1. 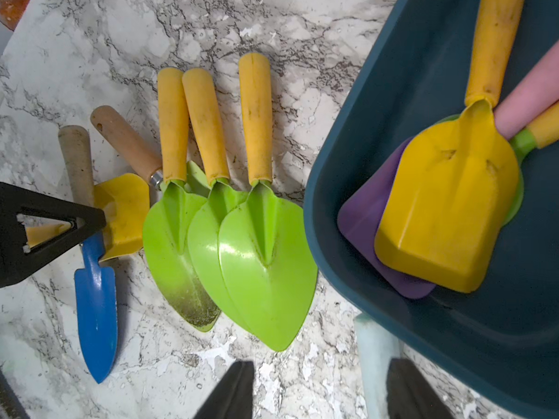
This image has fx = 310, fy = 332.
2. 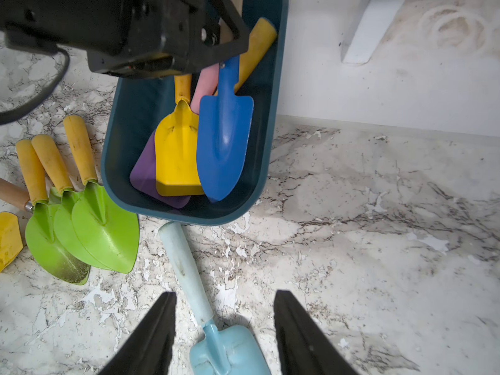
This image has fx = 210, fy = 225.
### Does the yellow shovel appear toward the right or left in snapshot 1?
right

